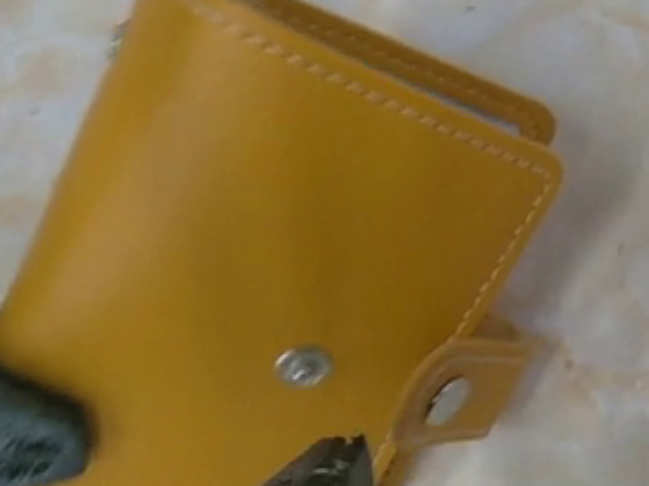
* **measured depth of pixel [420, 230]:** 0.157 m.
* **range to pixel [456, 366]:** 0.166 m.
* **distance from camera to pixel [378, 76]:** 0.145 m.
* **camera-to-pixel [572, 317] distance:** 0.190 m.
* **depth reading for pixel [101, 429]:** 0.167 m.
